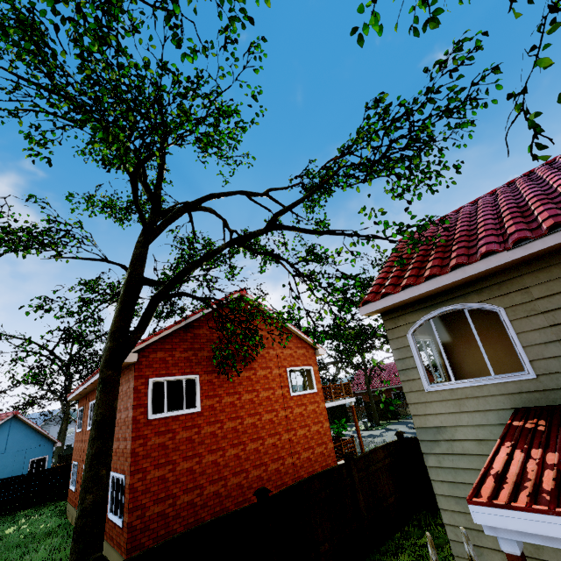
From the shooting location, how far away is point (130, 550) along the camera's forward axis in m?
8.44

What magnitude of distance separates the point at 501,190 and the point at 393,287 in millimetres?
4931

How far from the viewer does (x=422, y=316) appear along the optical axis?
21.6 feet

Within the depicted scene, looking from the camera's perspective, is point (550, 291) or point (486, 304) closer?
point (550, 291)

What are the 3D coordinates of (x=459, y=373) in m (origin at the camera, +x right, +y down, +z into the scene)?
(5.39, 2.81, 8.44)

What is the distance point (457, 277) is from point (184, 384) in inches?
405

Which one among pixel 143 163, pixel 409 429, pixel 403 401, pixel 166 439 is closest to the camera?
pixel 143 163

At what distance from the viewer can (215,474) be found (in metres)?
10.8

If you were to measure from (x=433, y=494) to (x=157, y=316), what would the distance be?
2080 centimetres

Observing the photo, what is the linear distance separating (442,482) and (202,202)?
11248 millimetres

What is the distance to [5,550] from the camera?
12414 millimetres

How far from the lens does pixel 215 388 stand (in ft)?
39.7

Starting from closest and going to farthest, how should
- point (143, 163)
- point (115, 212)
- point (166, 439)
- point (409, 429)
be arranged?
point (143, 163) → point (166, 439) → point (115, 212) → point (409, 429)

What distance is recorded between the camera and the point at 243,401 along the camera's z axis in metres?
12.7

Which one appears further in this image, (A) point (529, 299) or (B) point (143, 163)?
(B) point (143, 163)

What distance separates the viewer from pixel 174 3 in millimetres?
5969

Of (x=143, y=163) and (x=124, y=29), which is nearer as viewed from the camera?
(x=124, y=29)

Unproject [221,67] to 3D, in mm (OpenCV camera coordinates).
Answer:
(-1762, -6355, 8352)

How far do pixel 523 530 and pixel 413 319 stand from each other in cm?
448

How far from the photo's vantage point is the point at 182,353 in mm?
11773

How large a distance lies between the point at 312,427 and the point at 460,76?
14924 mm

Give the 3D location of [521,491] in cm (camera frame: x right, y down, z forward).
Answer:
(245, 214, 285)

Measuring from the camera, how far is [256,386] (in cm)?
1345
